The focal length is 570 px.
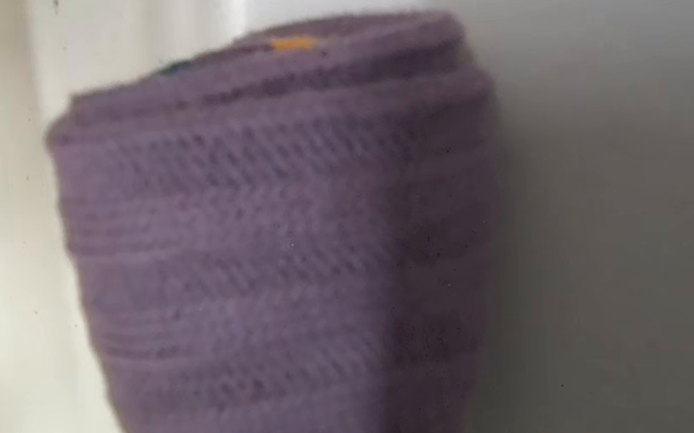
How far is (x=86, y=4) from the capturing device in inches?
5.85

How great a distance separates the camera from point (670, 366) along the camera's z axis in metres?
0.08

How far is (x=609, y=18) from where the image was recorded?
0.07 metres

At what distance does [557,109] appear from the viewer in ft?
0.24

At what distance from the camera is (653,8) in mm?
64

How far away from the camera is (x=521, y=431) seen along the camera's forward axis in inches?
3.76

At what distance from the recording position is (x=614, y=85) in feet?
0.23

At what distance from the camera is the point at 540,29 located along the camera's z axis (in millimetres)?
72
